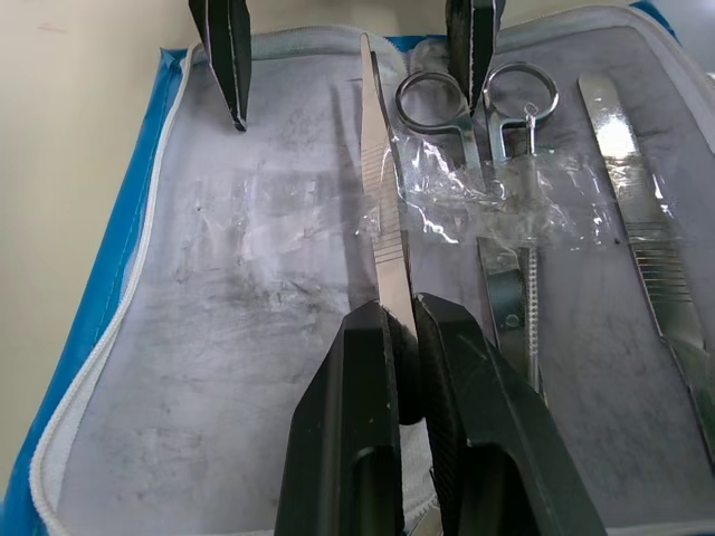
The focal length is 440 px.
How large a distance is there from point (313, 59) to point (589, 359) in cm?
12.6

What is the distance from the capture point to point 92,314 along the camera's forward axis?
0.11 meters

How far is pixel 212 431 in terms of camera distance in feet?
0.32

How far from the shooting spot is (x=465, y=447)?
0.06m

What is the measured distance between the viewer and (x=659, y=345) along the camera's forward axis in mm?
97

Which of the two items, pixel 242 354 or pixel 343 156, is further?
pixel 343 156

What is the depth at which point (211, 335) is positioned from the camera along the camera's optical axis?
0.11 meters

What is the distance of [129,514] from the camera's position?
0.291 feet

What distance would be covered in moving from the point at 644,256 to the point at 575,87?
6.1 centimetres

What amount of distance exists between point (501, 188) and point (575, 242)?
24 millimetres

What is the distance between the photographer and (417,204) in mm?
116

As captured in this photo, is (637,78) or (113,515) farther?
(637,78)

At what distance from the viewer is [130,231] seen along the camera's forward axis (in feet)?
0.41

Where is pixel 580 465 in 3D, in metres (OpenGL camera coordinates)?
(0.045, -0.039, -0.088)

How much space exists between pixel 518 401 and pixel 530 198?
0.226ft

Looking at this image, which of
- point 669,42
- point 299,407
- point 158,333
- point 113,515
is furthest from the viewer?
point 669,42

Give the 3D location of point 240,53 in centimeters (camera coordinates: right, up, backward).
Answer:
(-3.6, 6.5, -13.1)

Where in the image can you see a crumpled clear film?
(492, 195)
